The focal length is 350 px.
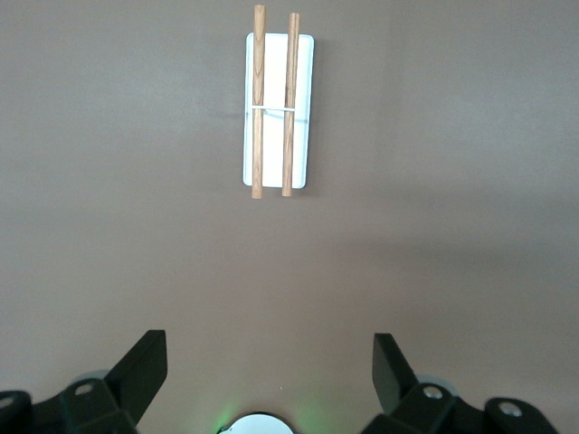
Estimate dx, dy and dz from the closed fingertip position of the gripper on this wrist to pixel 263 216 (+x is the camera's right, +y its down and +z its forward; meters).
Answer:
(-0.040, -0.070, 0.455)

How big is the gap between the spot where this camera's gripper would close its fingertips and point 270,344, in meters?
0.538

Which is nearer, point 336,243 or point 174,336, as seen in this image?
point 336,243

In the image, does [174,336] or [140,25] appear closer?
[140,25]

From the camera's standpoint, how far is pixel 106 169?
2.015ft

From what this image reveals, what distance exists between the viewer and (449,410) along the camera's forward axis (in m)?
0.097

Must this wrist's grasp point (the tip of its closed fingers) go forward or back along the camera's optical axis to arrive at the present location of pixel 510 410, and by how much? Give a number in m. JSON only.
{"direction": "back", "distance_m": 0.070}

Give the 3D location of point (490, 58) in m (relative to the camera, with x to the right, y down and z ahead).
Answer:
(0.312, -0.255, 0.545)

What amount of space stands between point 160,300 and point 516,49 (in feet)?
2.432

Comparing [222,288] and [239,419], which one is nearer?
[222,288]

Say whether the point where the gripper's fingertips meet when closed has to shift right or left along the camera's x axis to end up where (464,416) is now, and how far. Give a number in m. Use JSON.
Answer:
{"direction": "right", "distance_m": 0.060}

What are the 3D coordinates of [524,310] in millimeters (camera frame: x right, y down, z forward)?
(422, 163, 632)

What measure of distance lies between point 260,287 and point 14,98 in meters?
0.535

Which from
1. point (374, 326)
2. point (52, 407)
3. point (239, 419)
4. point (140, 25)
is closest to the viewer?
point (52, 407)

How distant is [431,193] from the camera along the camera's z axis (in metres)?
0.595

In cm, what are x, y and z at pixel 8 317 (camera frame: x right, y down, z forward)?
(-56.2, 19.2, 68.9)

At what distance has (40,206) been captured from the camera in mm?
635

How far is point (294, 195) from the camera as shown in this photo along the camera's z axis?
609mm

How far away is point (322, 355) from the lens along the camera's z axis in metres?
0.672

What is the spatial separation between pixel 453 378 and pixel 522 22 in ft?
2.048

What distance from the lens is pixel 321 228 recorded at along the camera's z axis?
619mm

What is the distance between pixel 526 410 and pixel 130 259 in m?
0.664

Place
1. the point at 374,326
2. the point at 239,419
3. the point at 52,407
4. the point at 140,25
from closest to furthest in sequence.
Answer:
the point at 52,407 < the point at 140,25 < the point at 374,326 < the point at 239,419

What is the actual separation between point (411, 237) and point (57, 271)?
660 mm

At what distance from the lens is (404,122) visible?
0.573 meters

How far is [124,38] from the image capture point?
566 mm

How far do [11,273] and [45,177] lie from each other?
8.19 inches
